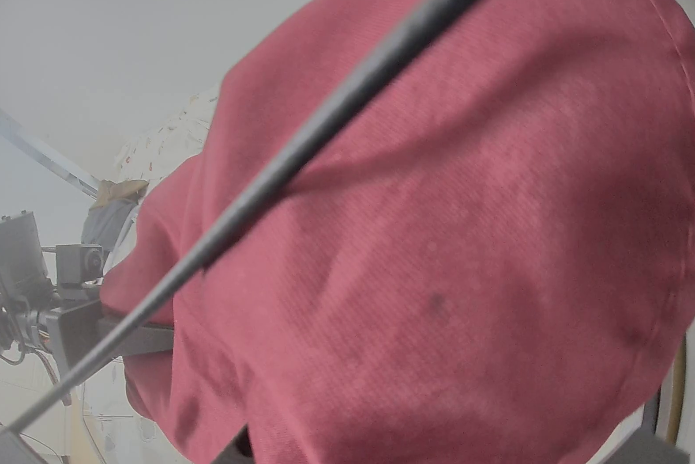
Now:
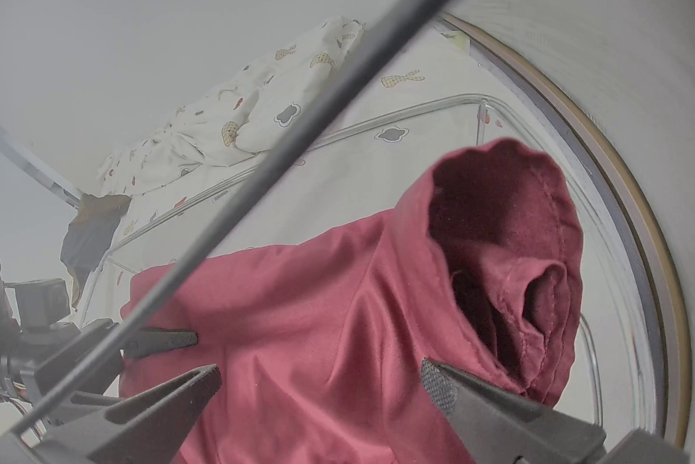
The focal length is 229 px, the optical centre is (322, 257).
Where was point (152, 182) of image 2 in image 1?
[169, 166]
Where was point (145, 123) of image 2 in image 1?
[160, 112]
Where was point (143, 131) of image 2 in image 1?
[158, 119]
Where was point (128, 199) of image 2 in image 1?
[146, 183]
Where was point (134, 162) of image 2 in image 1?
[150, 149]
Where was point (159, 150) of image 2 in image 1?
[176, 136]
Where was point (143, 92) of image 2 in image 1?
[157, 82]
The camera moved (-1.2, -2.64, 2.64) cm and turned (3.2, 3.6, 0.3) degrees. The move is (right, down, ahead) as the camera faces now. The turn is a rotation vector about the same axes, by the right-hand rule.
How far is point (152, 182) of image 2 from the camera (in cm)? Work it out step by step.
Same point in image 1: (169, 166)
Lens distortion: too large to triangulate
Depth ~ 65.5 cm
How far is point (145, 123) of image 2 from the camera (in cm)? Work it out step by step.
Same point in image 1: (160, 112)
Lens distortion: too large to triangulate
Depth ~ 96.9 cm
